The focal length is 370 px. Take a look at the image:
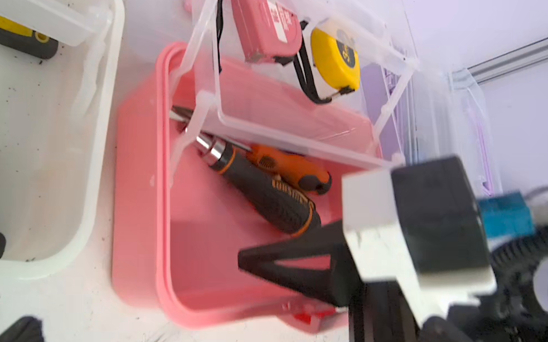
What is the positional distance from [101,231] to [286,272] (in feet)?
0.392

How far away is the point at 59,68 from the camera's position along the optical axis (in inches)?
9.17

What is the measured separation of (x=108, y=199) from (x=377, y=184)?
0.171 m

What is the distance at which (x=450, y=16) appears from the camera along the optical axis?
2.090 ft

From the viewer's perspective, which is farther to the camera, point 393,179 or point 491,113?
point 491,113

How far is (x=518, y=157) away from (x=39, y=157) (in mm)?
834

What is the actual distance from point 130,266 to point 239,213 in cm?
12.2

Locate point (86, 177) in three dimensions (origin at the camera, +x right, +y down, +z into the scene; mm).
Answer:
(-87, 2, 165)

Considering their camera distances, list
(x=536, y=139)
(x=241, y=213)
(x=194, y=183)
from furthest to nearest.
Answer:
(x=536, y=139) → (x=241, y=213) → (x=194, y=183)

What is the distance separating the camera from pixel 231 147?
295 mm

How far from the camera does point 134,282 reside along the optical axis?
0.211 m

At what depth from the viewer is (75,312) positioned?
8.57 inches

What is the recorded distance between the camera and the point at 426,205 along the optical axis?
15.7 centimetres

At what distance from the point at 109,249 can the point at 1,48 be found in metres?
0.135

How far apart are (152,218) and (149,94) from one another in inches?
2.73

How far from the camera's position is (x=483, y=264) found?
0.153 metres

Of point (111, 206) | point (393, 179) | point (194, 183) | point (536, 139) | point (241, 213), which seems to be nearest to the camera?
point (393, 179)

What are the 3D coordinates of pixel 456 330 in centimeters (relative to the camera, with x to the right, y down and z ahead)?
(4.1, 3.3, 9.5)

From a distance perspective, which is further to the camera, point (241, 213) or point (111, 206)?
point (241, 213)

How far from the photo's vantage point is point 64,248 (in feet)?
0.497

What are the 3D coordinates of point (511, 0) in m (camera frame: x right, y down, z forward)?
(0.380, -0.261, 0.618)

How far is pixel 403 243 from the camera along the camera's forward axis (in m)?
0.159

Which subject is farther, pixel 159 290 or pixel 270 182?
pixel 270 182
